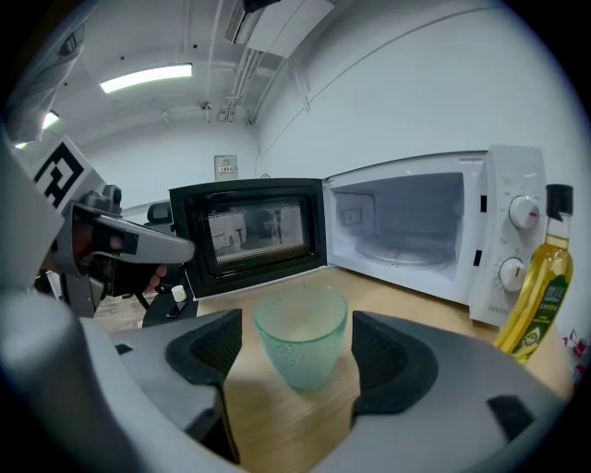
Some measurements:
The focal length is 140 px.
From the lens, point (203,161) is about 2.11 m away.
The z-distance from the camera to point (398,301) is 0.21 m.
The additional distance from the camera to point (211,149), beyond point (410,238), is 1.74 m.
